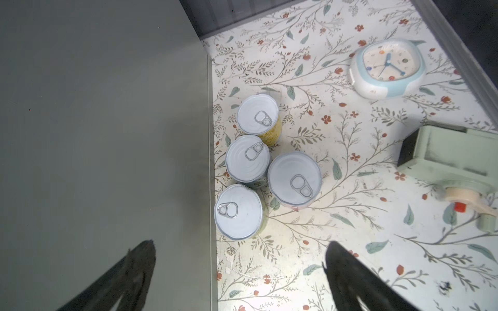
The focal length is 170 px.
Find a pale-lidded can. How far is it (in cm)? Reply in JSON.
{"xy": [258, 119], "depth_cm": 30.0}
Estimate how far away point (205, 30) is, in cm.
54.1
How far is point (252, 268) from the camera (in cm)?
28.2
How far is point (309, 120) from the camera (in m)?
0.34
